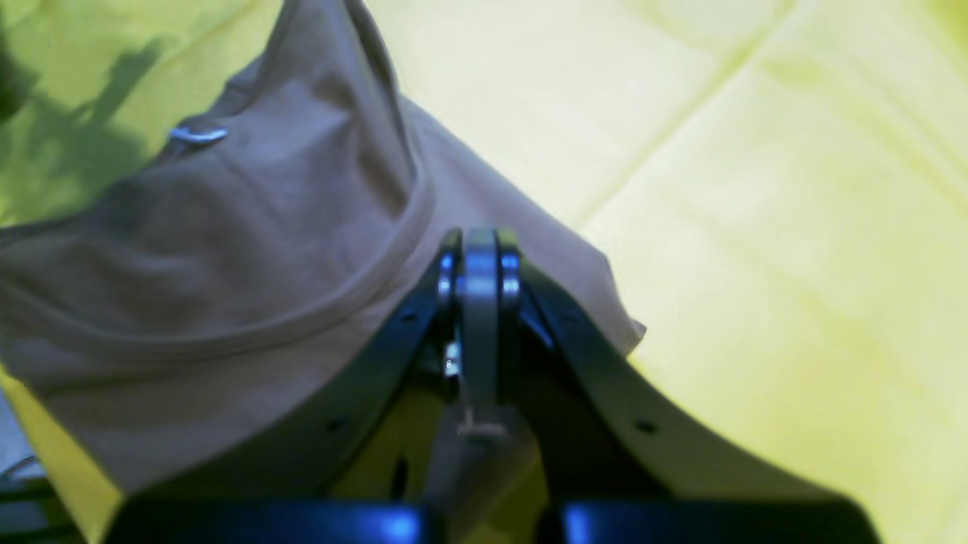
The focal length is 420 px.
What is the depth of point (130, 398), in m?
0.16
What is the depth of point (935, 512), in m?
0.19
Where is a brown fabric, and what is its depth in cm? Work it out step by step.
Location: (197, 297)
Edges: (99, 463), (479, 159)
Span in pixels = √((479 − 99)² + (463 − 159)²) = 487 px
Actual span ≈ 19.7 cm
Depth = focal length × actual span / span in pixels = 420 × 19.7 / 487 = 17.0 cm
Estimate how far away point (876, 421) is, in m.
0.20
